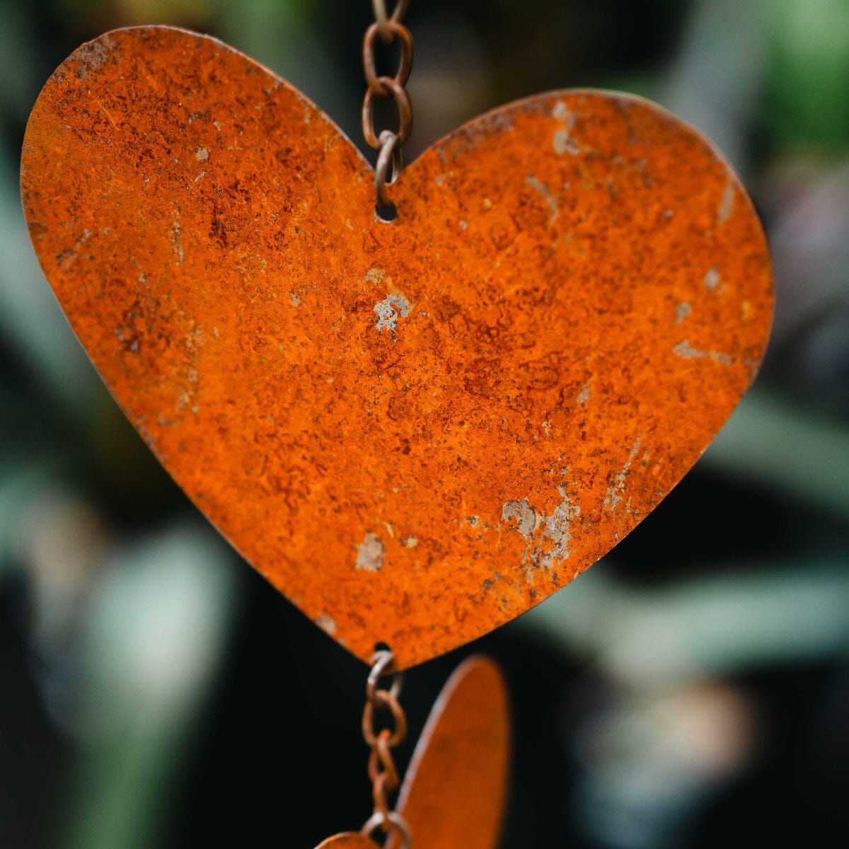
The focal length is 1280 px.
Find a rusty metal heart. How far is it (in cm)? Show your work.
Location: (398, 327)
Edges: (26, 205), (719, 424)
Size in the image = sqrt((719 - 26)**2 + (424 - 205)**2) = 727 px
Real size ~ 6.9 cm
Distance = focal length * real size / size in the image = 1280 * 6.9 / 727 = 12.1 cm
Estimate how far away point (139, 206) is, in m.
0.12
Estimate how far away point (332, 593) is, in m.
0.13
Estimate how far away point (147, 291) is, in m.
0.13
